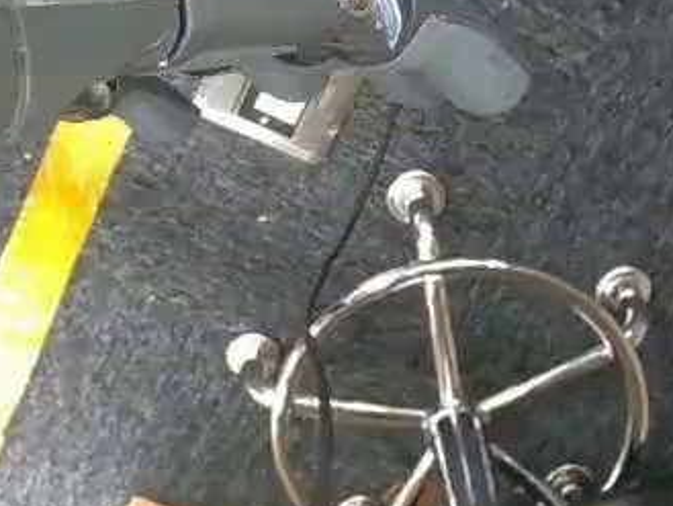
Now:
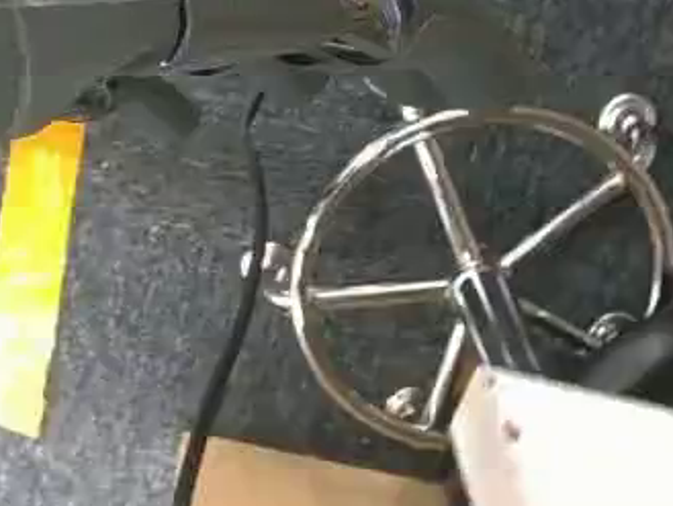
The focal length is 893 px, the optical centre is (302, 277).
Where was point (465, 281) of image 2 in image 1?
[443, 418]
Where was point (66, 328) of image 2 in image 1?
[41, 375]
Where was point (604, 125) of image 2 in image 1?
[601, 292]
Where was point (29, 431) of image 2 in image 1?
out of view
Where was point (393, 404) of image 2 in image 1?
out of view
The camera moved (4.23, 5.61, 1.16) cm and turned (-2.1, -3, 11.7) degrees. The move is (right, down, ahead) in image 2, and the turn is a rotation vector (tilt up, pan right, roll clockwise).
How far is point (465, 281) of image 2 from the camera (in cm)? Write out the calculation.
Same point in image 1: (443, 418)
Lens distortion: small
With the camera's turn undone = (443, 418) rotated by (2.1, 3, -11.7) degrees = (513, 350)
Shift in y = 350 − 281 = 69 px
Pixels from centre = 350 − 277 = 73 px
Depth = (focal length × move down − pixels from centre × move ahead) ÷ shift = (893 × 5.61 − 73 × 1.16) ÷ 69 = (5009.73 − 84.68) ÷ 69 = 4925.05 ÷ 69 = 71.4 cm
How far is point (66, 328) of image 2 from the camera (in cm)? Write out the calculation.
Same point in image 1: (41, 375)
Lens distortion: small
With the camera's turn undone = (41, 375) rotated by (2.1, 3, -11.7) degrees = (113, 386)
Shift in y = 386 − 328 = 58 px
Pixels from centre = 386 − 277 = 109 px
Depth = (focal length × move down − pixels from centre × move ahead) ÷ shift = (893 × 5.61 − 109 × 1.16) ÷ 58 = (5009.73 − 126.44) ÷ 58 = 4883.29 ÷ 58 = 84.2 cm
